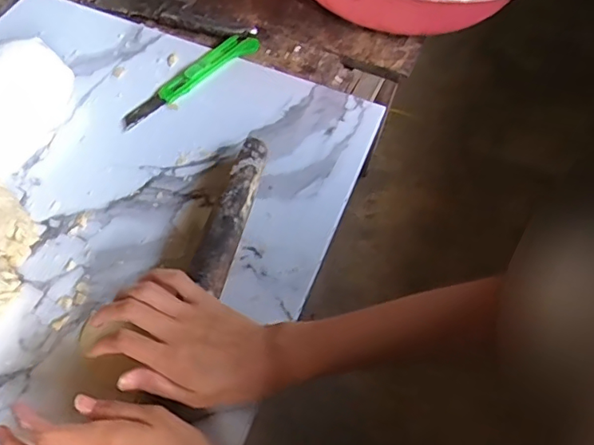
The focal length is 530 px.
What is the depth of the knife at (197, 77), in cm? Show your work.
Edges: (123, 118), (257, 37)
Actual size parallel to the image plane ≈ 18.4 cm
Apparent size = sqrt((257 - 123)^2 + (118 - 37)^2) = 157 px
Depth = focal length * actual size / apparent size = 530 * 18.4 / 157 = 62.1 cm
